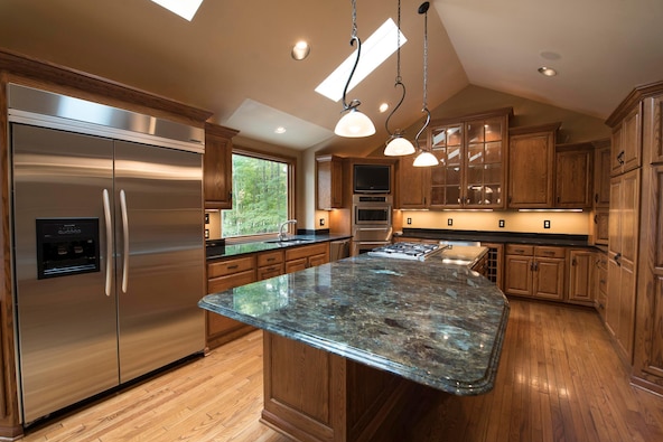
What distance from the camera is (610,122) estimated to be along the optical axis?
2899 mm

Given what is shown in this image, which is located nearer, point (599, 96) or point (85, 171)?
point (85, 171)

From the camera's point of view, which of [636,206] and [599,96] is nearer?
[636,206]

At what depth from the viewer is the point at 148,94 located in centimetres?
223

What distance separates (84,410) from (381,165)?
4490mm

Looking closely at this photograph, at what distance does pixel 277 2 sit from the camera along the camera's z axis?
2.36 metres

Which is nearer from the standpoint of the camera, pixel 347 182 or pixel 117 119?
pixel 117 119

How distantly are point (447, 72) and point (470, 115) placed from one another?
2.36 ft

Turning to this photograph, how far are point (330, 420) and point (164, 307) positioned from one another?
158 cm

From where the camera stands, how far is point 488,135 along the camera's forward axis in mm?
4417

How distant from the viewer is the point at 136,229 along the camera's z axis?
2.24m

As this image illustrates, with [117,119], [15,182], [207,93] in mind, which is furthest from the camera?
[207,93]

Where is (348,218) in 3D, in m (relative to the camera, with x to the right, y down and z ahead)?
(0.30, -0.04, 5.12)

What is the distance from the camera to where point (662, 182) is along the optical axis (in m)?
2.04

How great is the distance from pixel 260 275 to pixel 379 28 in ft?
9.28

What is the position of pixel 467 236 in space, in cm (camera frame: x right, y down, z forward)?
(220, 25, 491)

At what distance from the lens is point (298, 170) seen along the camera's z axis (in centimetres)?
505

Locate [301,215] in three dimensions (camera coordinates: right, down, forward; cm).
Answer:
(-48, -9, 508)

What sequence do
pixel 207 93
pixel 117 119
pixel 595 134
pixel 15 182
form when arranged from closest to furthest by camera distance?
pixel 15 182 < pixel 117 119 < pixel 207 93 < pixel 595 134

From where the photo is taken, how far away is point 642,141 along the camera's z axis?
219 cm

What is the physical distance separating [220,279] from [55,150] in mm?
1542

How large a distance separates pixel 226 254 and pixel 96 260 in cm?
109

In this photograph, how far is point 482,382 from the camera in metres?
0.74
